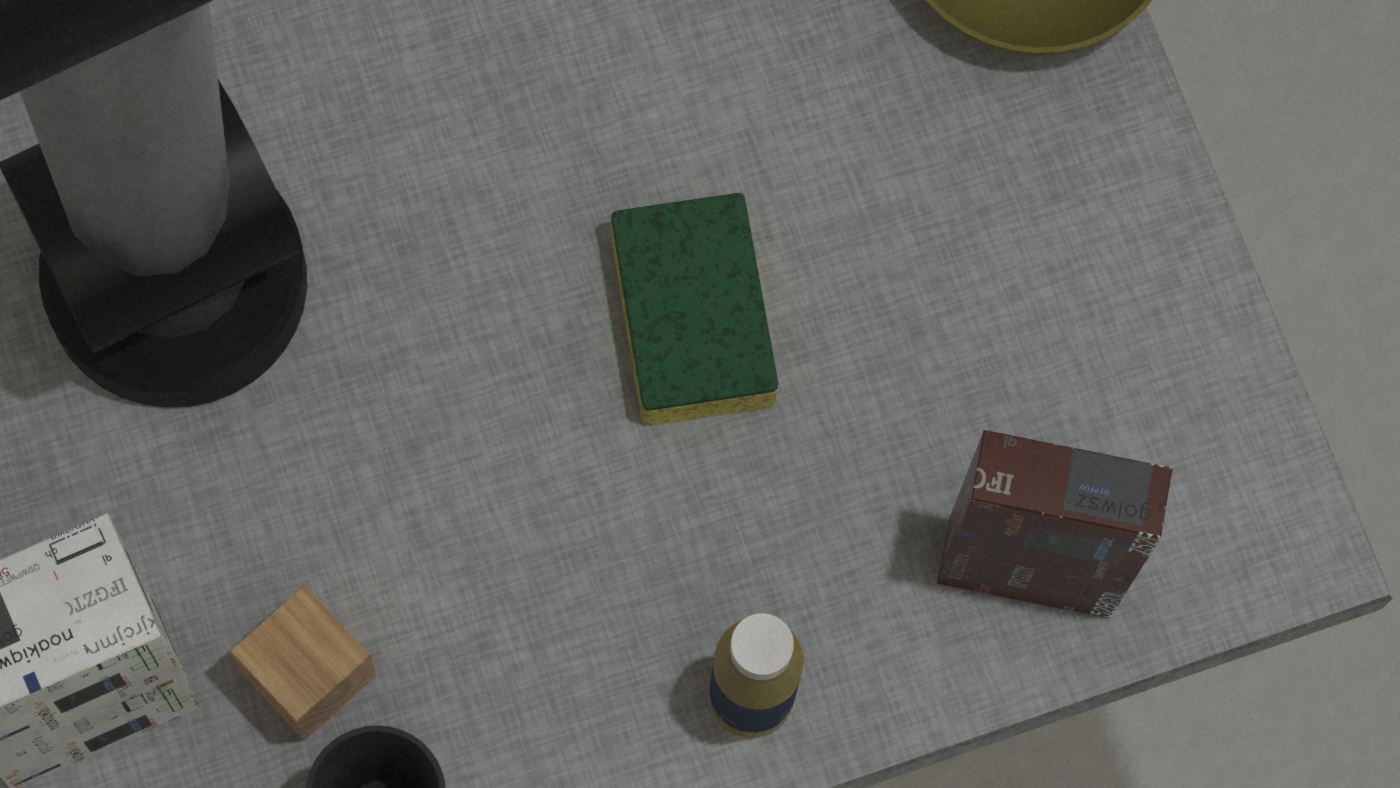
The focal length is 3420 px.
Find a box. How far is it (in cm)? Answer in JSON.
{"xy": [1053, 524], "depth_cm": 162.6}
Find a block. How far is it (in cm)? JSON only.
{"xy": [304, 662], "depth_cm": 170.4}
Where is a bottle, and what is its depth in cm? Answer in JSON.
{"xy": [755, 676], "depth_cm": 164.1}
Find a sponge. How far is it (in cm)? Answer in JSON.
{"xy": [693, 309], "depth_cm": 178.0}
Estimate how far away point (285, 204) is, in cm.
179.2
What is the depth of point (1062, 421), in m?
1.804
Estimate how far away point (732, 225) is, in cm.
179.4
